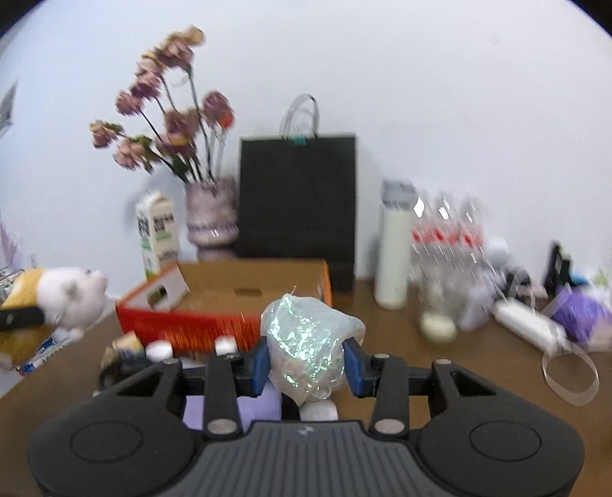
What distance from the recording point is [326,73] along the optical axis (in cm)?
54.7

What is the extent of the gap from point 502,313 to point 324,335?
477mm

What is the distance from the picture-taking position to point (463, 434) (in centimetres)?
4.8

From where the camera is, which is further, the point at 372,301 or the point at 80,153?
the point at 80,153

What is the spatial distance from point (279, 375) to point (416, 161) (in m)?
0.612

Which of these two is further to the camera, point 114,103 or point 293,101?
point 114,103

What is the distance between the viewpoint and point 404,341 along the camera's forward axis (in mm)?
419

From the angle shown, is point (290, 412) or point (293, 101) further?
point (293, 101)

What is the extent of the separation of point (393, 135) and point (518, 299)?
0.479m

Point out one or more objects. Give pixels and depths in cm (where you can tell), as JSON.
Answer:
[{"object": "milk carton", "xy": [157, 233], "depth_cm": 55.2}, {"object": "open red cardboard box", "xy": [225, 305], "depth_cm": 53.5}, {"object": "purple pouch", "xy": [248, 405]}, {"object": "crumpled iridescent plastic bag", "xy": [306, 344], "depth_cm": 12.9}, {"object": "power strip", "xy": [528, 325], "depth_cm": 38.4}, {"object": "black paper bag", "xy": [297, 198], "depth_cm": 56.4}]

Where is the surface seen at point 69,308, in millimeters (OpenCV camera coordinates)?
(-179, 25, 157)

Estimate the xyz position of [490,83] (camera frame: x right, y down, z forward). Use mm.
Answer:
(445, -468, 469)

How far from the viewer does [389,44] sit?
19.29 inches

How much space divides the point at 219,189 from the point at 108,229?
56.8cm

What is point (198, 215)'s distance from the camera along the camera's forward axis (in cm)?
59.4

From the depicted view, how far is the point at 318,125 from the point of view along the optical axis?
598 mm

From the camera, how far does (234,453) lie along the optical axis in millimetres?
46

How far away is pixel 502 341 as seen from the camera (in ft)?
1.294
